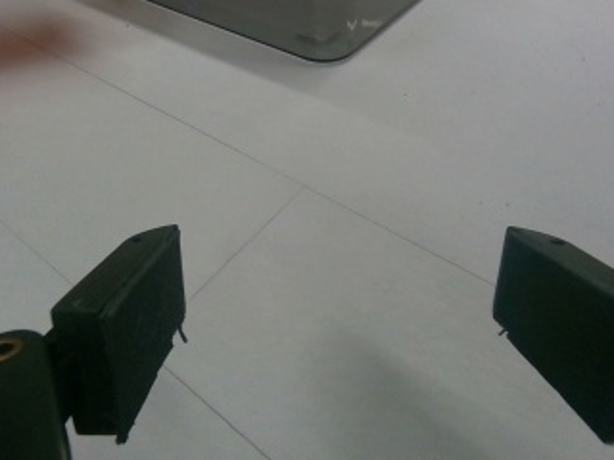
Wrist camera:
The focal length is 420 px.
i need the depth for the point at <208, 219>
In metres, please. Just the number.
0.174
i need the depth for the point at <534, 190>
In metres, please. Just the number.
0.181
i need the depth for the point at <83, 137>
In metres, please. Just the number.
0.207
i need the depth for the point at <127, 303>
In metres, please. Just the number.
0.071
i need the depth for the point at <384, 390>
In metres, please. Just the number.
0.131
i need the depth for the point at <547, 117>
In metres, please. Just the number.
0.211
